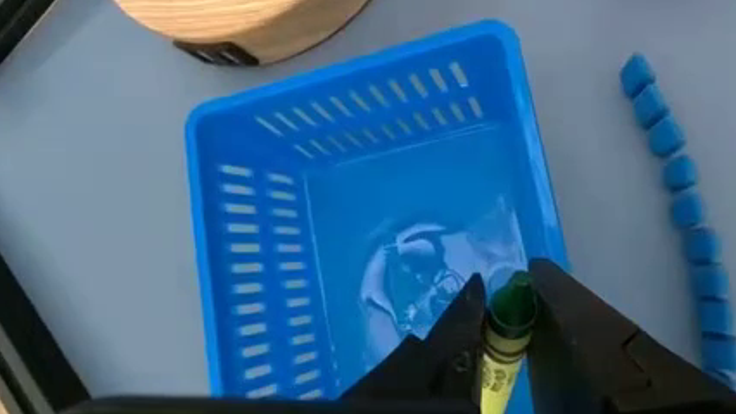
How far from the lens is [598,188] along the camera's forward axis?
196mm

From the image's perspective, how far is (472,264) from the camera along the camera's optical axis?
0.686 ft

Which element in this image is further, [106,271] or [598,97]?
[106,271]

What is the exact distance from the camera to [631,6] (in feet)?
0.648

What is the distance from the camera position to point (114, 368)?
10.49 inches

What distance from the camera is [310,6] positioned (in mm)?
218

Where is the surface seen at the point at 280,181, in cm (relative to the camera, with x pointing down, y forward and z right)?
(-1.0, 22.4, -3.3)

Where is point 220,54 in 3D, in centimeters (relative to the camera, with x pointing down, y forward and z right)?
(-6.3, 23.7, -6.0)

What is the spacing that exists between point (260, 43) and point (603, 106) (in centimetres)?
13.8

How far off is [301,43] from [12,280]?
0.608 ft

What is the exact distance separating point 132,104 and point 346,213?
4.90 inches

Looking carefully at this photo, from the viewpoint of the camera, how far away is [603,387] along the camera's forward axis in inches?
2.45

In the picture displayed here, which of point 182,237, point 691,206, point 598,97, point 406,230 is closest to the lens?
point 691,206

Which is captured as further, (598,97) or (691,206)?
(598,97)

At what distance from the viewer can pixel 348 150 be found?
22.3 centimetres

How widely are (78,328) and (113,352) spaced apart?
2.3cm

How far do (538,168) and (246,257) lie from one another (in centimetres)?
10.5

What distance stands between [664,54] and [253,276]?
6.60 inches

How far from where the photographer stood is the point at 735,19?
0.603 feet

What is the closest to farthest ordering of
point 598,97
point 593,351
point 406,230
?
point 593,351
point 598,97
point 406,230

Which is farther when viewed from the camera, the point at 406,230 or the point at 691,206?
the point at 406,230

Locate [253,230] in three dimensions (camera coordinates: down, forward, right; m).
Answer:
(0.008, 0.205, -0.040)

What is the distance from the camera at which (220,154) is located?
198 mm
